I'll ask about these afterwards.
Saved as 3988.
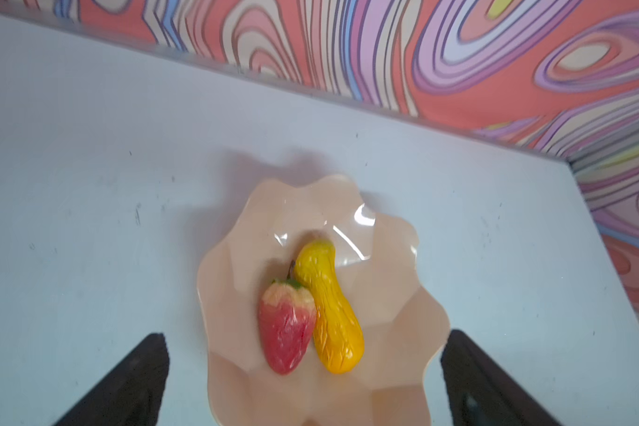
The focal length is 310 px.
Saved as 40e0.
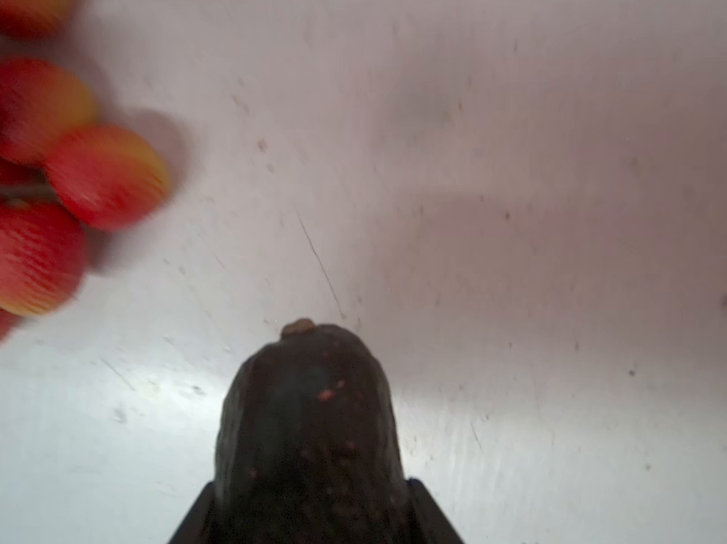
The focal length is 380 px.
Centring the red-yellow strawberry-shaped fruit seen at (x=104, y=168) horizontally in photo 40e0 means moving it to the right.
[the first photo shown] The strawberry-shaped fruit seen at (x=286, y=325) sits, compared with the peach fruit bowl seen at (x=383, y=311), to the left in the photo.
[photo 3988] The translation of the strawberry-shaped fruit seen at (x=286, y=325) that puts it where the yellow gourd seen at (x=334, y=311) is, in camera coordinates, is 45 mm to the right, 2 mm up and 23 mm forward.
